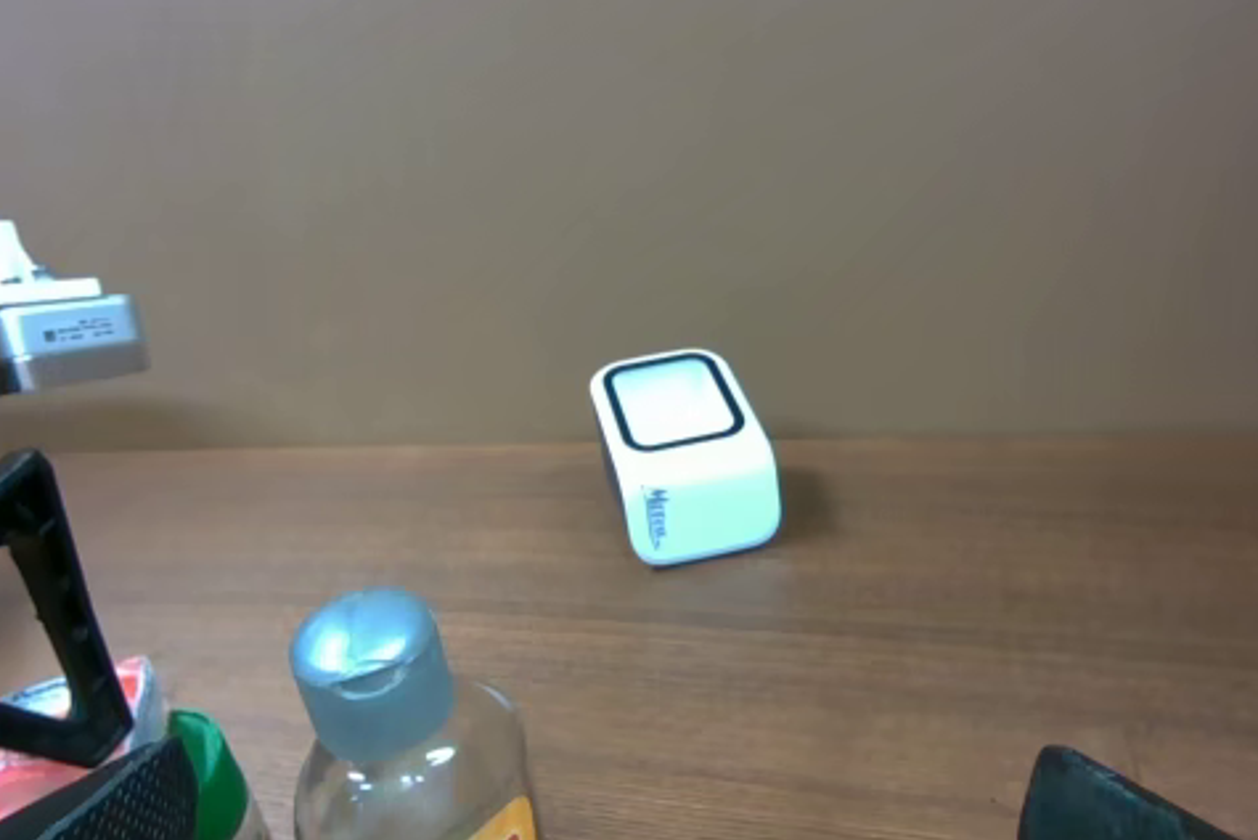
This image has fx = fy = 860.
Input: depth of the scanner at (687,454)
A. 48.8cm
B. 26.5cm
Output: A
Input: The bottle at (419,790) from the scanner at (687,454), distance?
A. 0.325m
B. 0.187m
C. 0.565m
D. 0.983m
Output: A
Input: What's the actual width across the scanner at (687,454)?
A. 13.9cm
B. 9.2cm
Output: B
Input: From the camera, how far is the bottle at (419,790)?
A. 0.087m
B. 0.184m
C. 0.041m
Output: B
